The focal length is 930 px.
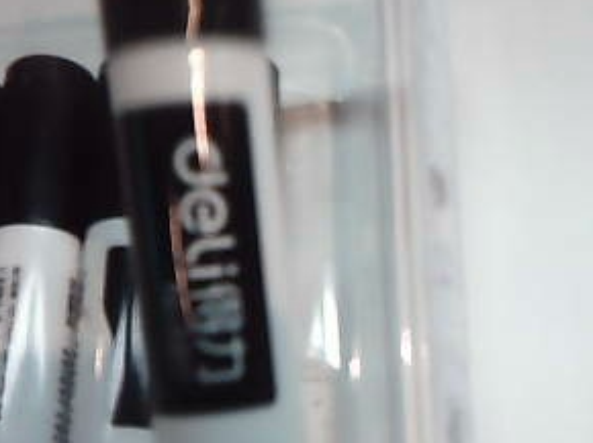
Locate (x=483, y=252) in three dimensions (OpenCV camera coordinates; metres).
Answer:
(0.031, 0.005, 0.153)

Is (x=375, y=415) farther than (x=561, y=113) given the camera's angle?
No

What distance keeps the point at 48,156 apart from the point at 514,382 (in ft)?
0.264

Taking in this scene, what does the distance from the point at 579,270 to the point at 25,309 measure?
86mm

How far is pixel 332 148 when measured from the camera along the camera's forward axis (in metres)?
0.165

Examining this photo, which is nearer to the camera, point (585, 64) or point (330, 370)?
point (330, 370)

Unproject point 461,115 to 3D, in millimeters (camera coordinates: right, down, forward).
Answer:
(29, -19, 165)

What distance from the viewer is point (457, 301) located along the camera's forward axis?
0.490 feet

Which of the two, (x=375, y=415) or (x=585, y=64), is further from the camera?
(x=585, y=64)

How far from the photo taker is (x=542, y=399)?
140 mm

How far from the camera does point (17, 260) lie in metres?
0.142

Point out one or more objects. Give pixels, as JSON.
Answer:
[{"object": "clear packaging box", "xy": [414, 235]}, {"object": "black marker", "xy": [211, 297]}]

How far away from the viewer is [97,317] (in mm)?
136

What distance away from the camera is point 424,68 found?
170 mm

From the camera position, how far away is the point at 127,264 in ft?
0.458

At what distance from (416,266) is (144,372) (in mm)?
48

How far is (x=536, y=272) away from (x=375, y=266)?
0.027 meters

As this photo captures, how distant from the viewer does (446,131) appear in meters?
0.164
